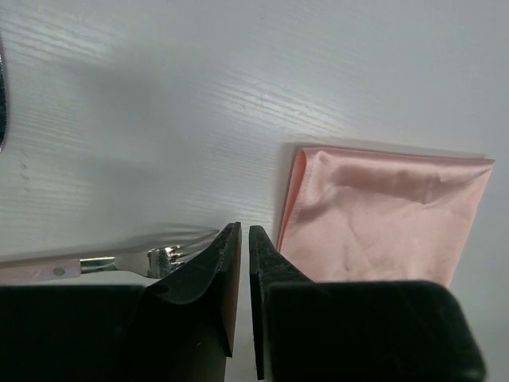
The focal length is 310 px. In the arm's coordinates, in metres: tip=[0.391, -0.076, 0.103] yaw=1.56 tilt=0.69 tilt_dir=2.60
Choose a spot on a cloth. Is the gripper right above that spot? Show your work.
Cloth: pixel (370, 215)
Spot straight below the gripper: (201, 182)
Offset right in the picture ≈ 0.164 m
Offset up in the picture ≈ -0.052 m
Picture right, in the arm's axes = (cos(yaw), sin(yaw)) = (cos(1.56), sin(1.56)) = (0.011, 1.000)
Picture up, in the arm's axes = (-sin(yaw), cos(yaw)) = (-1.000, 0.011)
Move = offset right * picture right + offset up * picture up = 0.164 * (0.011, 1.000) + (-0.052) * (-1.000, 0.011) = (0.054, 0.163) m
New position = tip + move = (0.391, -0.076) + (0.054, 0.163) = (0.445, 0.087) m
Length of the move = sqrt(0.054^2 + 0.163^2) = 0.172 m
Lined up (within 0.02 m)? 0.172 >= 0.02, so no
